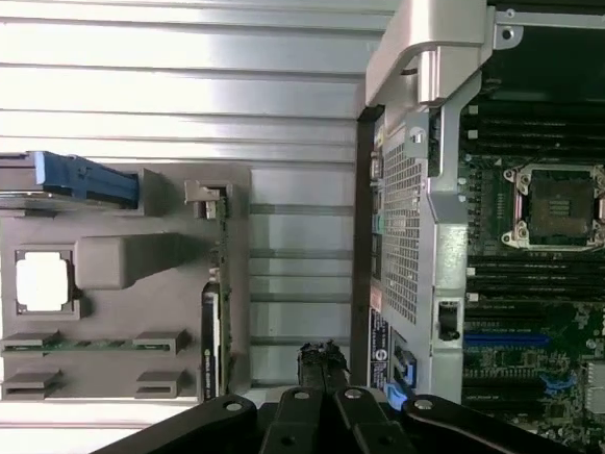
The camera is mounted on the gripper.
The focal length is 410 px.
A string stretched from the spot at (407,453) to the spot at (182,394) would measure 12.8 inches.
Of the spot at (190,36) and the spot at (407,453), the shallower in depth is the spot at (407,453).
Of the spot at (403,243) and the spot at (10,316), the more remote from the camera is the spot at (10,316).
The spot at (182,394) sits 14.1 inches from the camera.
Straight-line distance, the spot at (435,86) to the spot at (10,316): 15.1 inches.
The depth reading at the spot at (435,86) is 8.2 inches.
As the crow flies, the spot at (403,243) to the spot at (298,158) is 5.7 inches.
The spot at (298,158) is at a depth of 14.5 inches.
